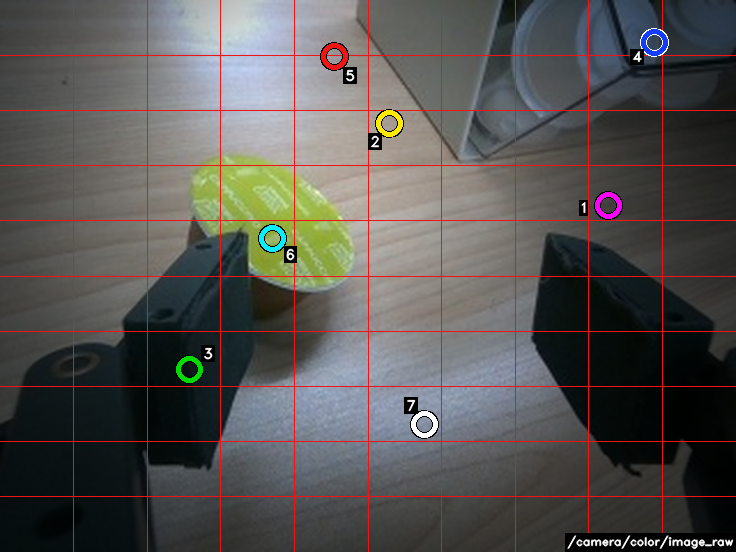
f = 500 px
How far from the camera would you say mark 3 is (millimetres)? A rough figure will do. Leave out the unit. 73
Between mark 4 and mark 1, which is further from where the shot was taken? mark 1
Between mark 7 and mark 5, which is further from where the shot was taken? mark 5
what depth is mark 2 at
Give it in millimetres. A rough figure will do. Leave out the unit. 240
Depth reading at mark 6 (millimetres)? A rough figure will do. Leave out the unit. 139
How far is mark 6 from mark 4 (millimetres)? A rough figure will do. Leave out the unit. 158
